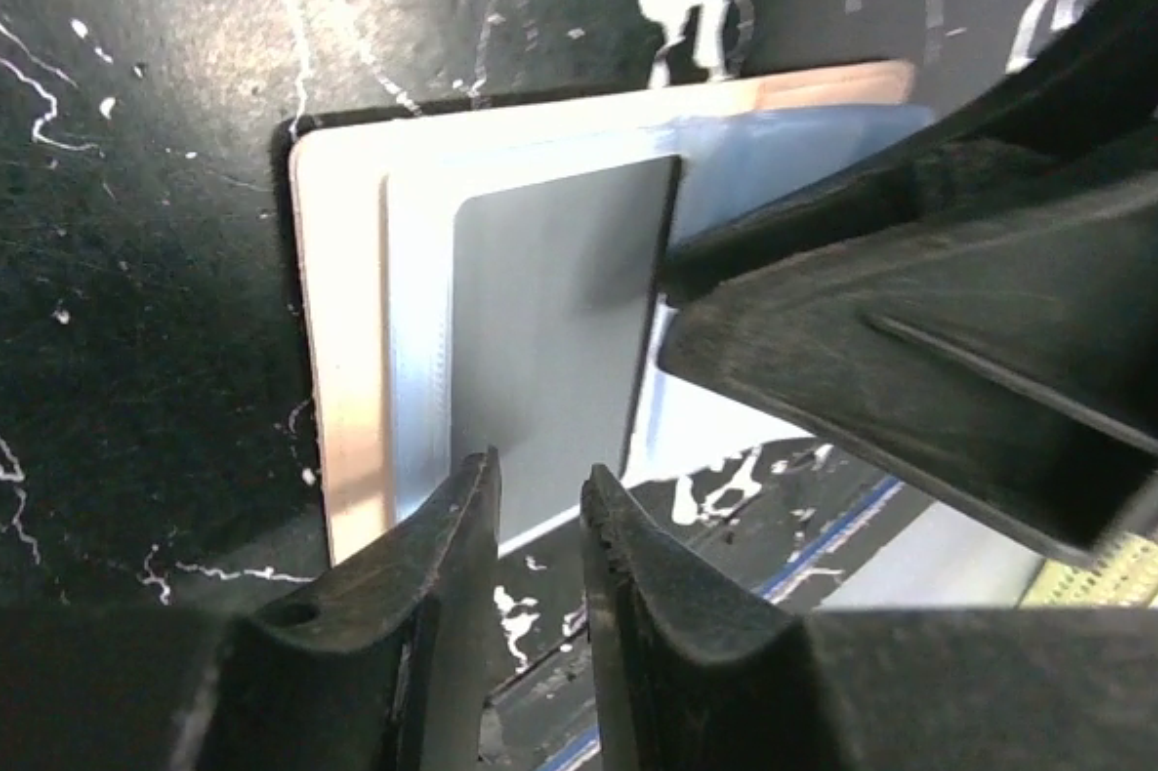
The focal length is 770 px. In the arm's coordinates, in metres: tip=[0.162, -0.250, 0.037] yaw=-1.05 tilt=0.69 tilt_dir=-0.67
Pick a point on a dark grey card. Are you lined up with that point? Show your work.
Dark grey card: pixel (553, 258)
Going straight down, the gripper lands at: (495, 434)
Error right in the image ≈ 0.015 m
Error up in the image ≈ 0.035 m
Image right, in the arm's axes = (cos(yaw), sin(yaw)) = (cos(-1.05), sin(-1.05)) = (0.498, -0.867)
Image up, in the arm's axes = (-sin(yaw), cos(yaw)) = (0.867, 0.498)
Move = error right × image right + error up × image up = 0.015 × (0.498, -0.867) + 0.035 × (0.867, 0.498) = (0.038, 0.004) m
New position = tip + move = (0.162, -0.250) + (0.038, 0.004) = (0.200, -0.246) m
Length of the move = √(0.038² + 0.004²) = 0.038 m
Lined up (within 0.02 m)? 0.038 ≥ 0.02, so no
